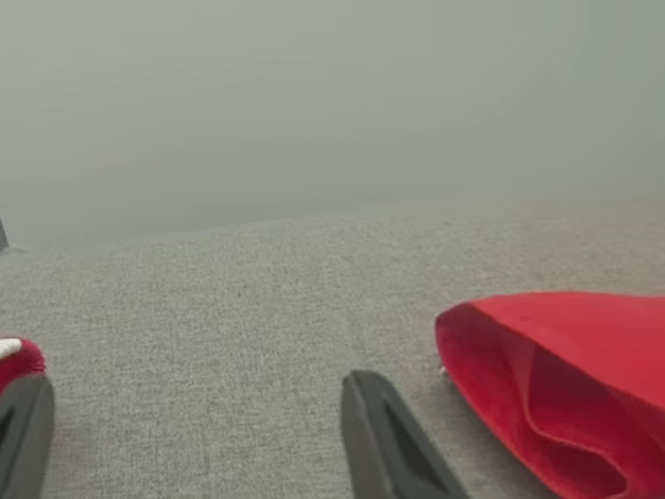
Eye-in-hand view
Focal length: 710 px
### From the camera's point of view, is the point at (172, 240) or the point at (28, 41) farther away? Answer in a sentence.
For the point at (28, 41) versus the point at (172, 240), the deeper object is the point at (28, 41).

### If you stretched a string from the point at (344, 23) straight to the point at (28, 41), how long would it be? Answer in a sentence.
The vector from the point at (344, 23) to the point at (28, 41) has a length of 27.7 centimeters.

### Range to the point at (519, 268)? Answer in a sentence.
From the look of it, the point at (519, 268) is 35.3 centimeters from the camera.

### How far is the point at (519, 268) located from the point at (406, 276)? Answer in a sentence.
The 3D distance between the point at (519, 268) and the point at (406, 276) comes to 5.1 centimeters.

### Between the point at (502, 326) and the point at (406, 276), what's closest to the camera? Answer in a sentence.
In the comparison between the point at (502, 326) and the point at (406, 276), the closer to the camera is the point at (502, 326).

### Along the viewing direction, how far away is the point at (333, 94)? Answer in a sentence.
The distance from the camera to the point at (333, 94) comes out to 67.8 centimeters.

